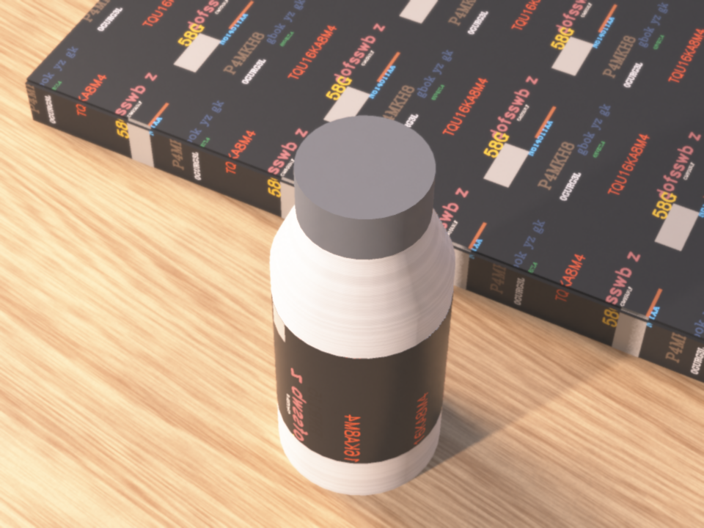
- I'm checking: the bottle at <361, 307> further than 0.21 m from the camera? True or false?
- true
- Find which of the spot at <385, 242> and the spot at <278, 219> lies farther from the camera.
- the spot at <278, 219>
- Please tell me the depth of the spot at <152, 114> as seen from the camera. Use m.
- about 0.446 m
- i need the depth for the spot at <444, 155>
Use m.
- about 0.437 m
